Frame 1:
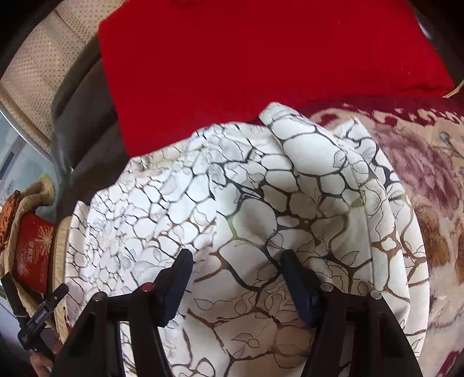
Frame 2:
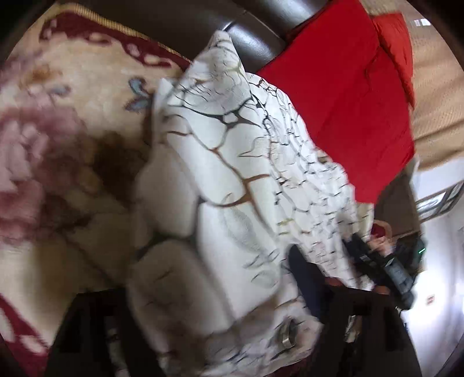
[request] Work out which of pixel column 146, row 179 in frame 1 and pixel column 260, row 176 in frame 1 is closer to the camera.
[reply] pixel column 260, row 176 in frame 1
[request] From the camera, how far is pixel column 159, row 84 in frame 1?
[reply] 283 millimetres
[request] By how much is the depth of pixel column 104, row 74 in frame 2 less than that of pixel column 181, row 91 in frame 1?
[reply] 147 millimetres
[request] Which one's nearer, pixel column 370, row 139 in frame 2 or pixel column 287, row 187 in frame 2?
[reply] pixel column 287, row 187 in frame 2
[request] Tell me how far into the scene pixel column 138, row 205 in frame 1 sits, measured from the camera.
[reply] 221 millimetres
